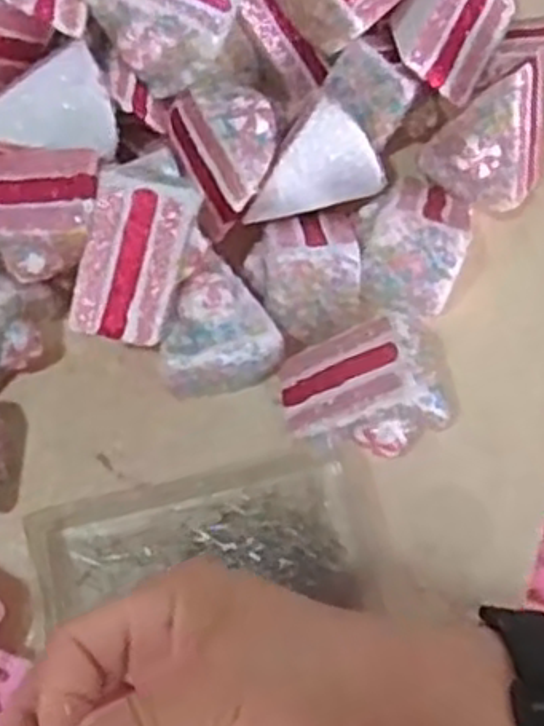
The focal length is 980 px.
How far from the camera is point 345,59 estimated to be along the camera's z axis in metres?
0.61

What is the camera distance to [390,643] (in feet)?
0.99

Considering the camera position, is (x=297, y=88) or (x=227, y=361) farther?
(x=297, y=88)

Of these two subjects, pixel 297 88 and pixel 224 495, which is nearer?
pixel 224 495

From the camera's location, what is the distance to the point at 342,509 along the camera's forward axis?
54.4 centimetres

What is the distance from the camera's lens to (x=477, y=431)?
59.1 cm

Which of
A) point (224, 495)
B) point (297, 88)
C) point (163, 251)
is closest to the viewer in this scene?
point (163, 251)

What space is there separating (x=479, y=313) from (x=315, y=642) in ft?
1.18

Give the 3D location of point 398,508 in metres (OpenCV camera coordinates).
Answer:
(0.071, 0.081, 0.569)

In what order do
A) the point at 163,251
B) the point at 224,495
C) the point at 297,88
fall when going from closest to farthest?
the point at 163,251 → the point at 224,495 → the point at 297,88

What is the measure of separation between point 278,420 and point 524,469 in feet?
0.48

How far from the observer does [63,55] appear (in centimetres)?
53.3

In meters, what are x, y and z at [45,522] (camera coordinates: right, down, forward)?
(-0.127, 0.088, 0.558)

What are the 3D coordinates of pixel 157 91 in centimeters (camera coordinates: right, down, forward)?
(-7.0, -16.4, 58.3)

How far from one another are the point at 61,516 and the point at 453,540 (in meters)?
0.22

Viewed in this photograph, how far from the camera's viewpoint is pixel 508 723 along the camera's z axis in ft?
0.95

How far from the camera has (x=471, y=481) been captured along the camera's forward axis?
0.58 m

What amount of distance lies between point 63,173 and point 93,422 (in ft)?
0.51

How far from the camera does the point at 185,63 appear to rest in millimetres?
556

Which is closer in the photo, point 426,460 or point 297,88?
point 426,460

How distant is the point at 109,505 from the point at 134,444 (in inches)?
1.49

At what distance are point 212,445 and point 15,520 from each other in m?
0.12

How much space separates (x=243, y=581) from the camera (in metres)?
0.30
